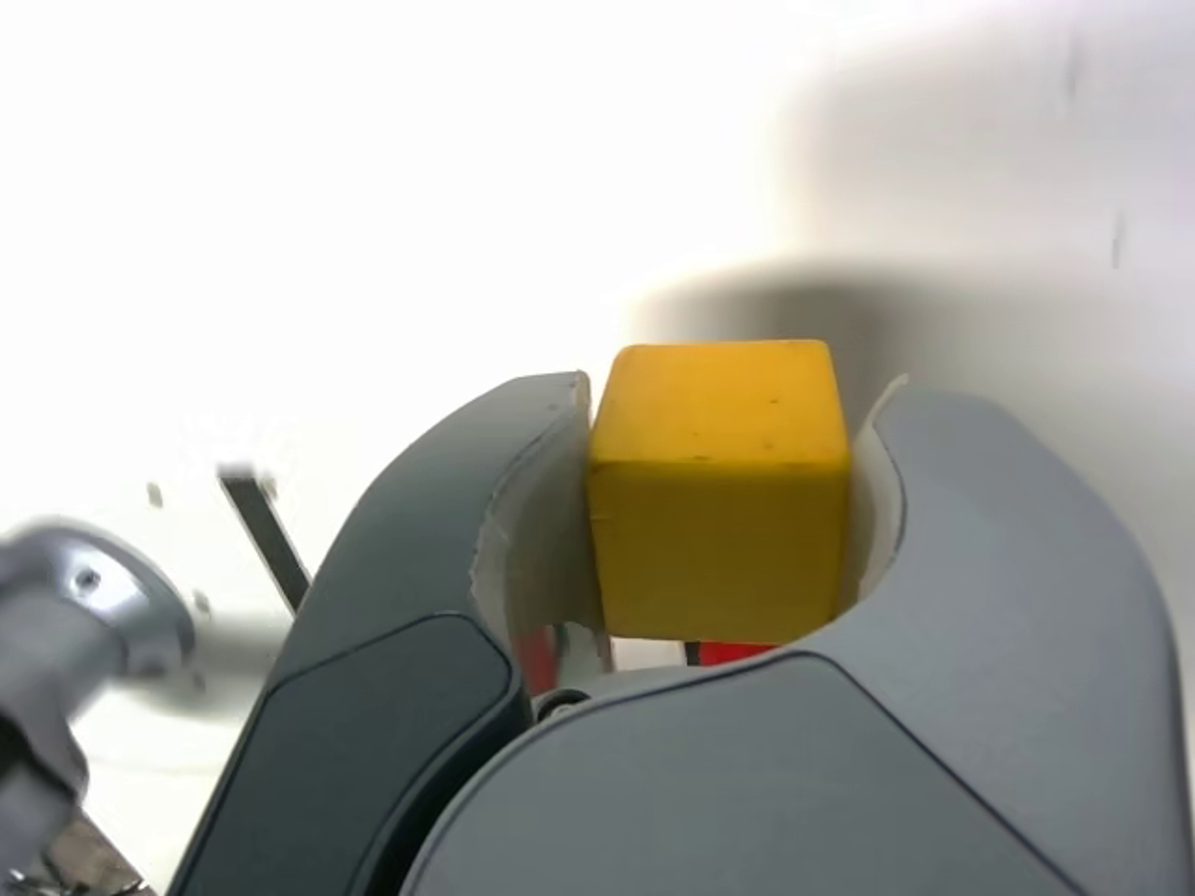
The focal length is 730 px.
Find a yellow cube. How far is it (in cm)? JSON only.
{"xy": [721, 486], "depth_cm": 10.8}
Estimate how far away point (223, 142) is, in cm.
23.7
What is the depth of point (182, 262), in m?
0.265
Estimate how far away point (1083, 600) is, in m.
0.065
